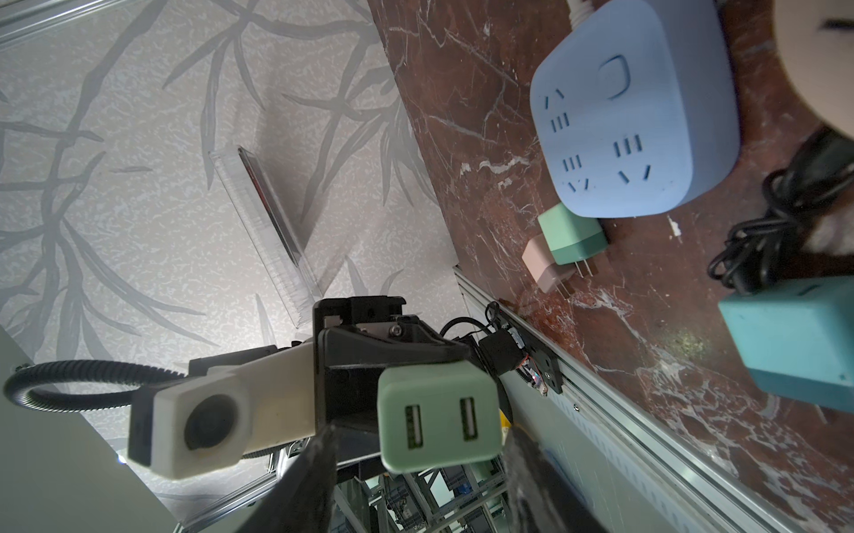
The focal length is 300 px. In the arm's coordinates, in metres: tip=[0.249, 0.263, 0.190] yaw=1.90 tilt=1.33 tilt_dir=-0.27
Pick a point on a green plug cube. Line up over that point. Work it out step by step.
Green plug cube: at (437, 402)
Where the gripper would land: (412, 440)
Error right in the picture ≈ -0.006 m, ignoring height (the point only appears right of the landing spot because of the viewpoint)
Error up in the picture ≈ -0.001 m
Picture right, in the arm's axes = (cos(yaw), sin(yaw)) = (cos(1.90), sin(1.90)) = (-0.323, 0.946)
Picture up, in the arm's axes = (-sin(yaw), cos(yaw)) = (-0.946, -0.323)
Move = error right × picture right + error up × picture up = -0.006 × (-0.323, 0.946) + (-0.001) × (-0.946, -0.323) = (0.003, -0.005) m
Goal = tip + move = (0.249, 0.263) + (0.003, -0.005) = (0.252, 0.258) m
Length of the move = √(0.003² + (-0.005)²) = 0.006 m
Lined up already (within 0.02 m)? 0.006 < 0.02, so yes
